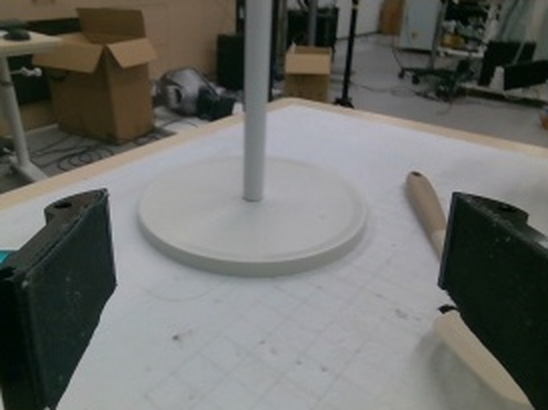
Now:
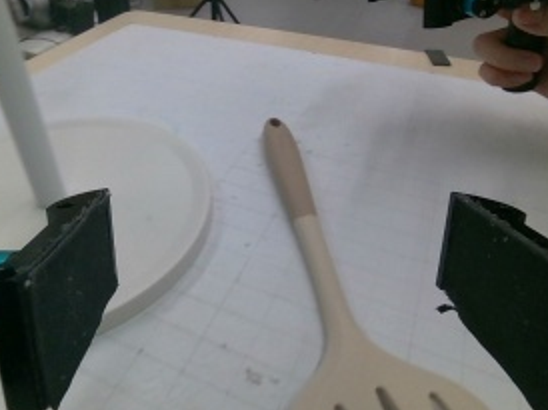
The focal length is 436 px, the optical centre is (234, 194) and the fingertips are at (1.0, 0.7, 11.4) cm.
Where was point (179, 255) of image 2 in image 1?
[340, 241]
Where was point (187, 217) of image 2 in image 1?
[349, 219]
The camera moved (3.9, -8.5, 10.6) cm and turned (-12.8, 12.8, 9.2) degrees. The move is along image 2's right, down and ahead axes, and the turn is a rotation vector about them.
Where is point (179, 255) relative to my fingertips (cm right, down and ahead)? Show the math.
In image 1: (340, 241)
Lens distortion: small
With the camera's turn undone = (340, 241) rotated by (12.8, -12.8, -9.2) degrees = (239, 134)
Shift in y = 134 − 255 = -121 px
Pixels from centre = 134 − 194 = -60 px
Depth = (focal length × move down − pixels from centre × move ahead) / shift = (436 × (-8.5) − (-60) × 10.6) / (-121) = (-3706 − (-636)) / (-121) = -3070 / (-121) = 25.4 cm
Right of the camera = (x − centre x) × depth / focal length = (179 − 234) × 25.4 / 436 = -3.2 cm
Down from the camera = (y − centre y) × depth / focal length = (255 − 194) × 25.4 / 436 = 3.6 cm
From the fingertips = (right, down, depth) − fingertips = (-3.2, 3.6, 25.4) − (1.0, 0.7, 11.4) = (-4.2, 2.9, 14.0) cm
If I closed now, would that point be between the fingertips? no
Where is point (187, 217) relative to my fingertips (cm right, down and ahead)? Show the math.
In image 1: (349, 219)
Lens distortion: small
With the camera's turn undone = (349, 219) rotated by (12.8, -12.8, -9.2) degrees = (245, 111)
Shift in y = 111 − 217 = -106 px
Pixels from centre = 111 − 194 = -83 px
Depth = (focal length × move down − pixels from centre × move ahead) / shift = (436 × (-8.5) − (-83) × 10.6) / (-106) = (-3706 − (-879.8)) / (-106) = -2826.2 / (-106) = 26.7 cm
Right of the camera = (x − centre x) × depth / focal length = (187 − 234) × 26.7 / 436 = -2.9 cm
Down from the camera = (y − centre y) × depth / focal length = (217 − 194) × 26.7 / 436 = 1.4 cm
From the fingertips = (right, down, depth) − fingertips = (-2.9, 1.4, 26.7) − (1.0, 0.7, 11.4) = (-3.9, 0.7, 15.3) cm
If I closed now, would that point be between the fingertips? no
